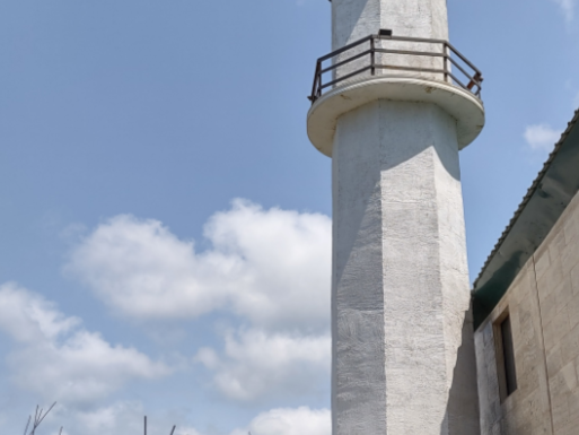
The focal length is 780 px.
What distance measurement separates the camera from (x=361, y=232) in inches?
658

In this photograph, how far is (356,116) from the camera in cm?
1799

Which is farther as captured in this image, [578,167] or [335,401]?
[335,401]

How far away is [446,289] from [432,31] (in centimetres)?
660

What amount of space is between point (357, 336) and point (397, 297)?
3.73 ft

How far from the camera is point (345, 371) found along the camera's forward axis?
15722mm

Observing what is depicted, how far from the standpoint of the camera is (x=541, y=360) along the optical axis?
13.0 meters

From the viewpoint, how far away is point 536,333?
13281mm

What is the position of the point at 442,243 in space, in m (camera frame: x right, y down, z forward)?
(3.26, 0.55, 16.54)

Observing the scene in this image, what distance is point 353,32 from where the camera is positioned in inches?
751

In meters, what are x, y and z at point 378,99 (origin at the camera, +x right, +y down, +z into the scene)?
(2.03, -2.66, 17.73)

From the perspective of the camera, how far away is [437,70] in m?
17.6

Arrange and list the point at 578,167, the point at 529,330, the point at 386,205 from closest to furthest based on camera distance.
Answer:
the point at 578,167 → the point at 529,330 → the point at 386,205

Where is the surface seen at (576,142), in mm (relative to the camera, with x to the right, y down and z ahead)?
(4139, -1075, 11227)

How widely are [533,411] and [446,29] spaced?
1018cm

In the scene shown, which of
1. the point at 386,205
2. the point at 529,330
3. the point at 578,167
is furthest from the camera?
the point at 386,205

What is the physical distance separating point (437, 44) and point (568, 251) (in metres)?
8.18

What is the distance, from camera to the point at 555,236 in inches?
491

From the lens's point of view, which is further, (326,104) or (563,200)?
(326,104)

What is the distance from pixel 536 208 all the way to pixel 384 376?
4567mm

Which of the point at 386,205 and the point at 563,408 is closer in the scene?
the point at 563,408

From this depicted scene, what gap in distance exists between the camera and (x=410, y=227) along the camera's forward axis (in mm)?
16559

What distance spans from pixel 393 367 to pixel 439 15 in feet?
30.0
